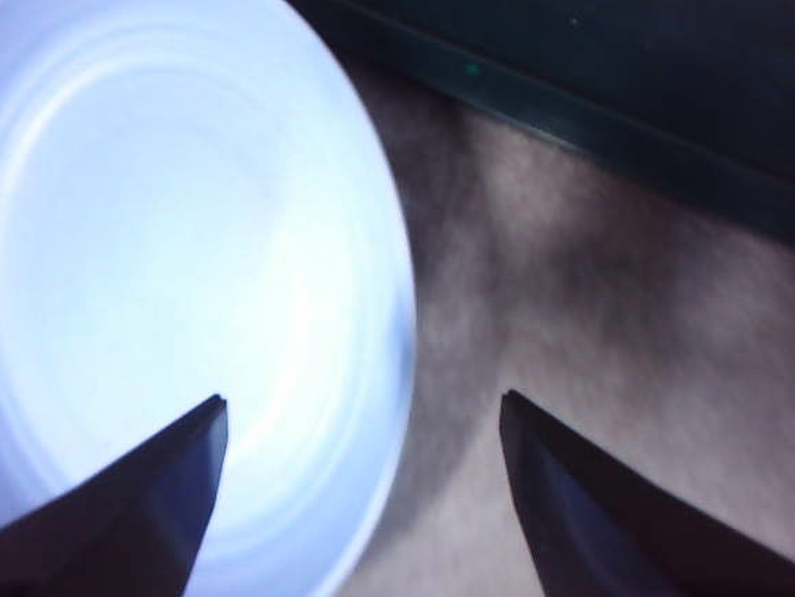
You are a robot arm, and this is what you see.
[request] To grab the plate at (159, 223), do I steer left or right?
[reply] left
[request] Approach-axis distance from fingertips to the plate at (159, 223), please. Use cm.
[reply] 8.1
